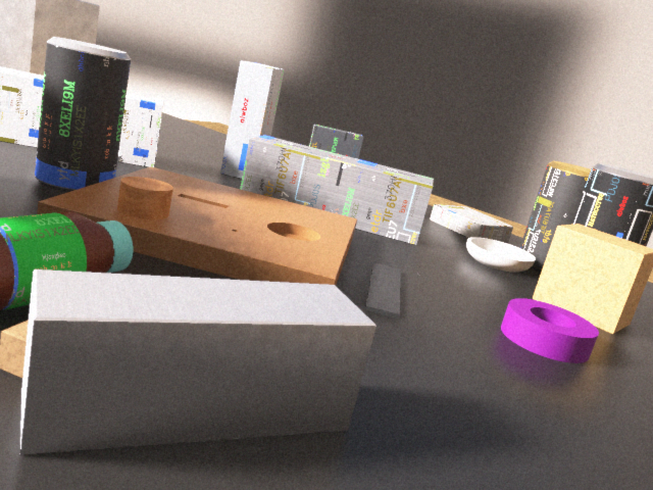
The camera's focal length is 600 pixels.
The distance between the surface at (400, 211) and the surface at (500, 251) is 12.4 centimetres.
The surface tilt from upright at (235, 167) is 0 degrees.
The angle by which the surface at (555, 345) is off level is 90 degrees.
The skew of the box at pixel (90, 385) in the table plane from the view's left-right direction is 25 degrees.
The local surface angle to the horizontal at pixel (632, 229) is 90 degrees.
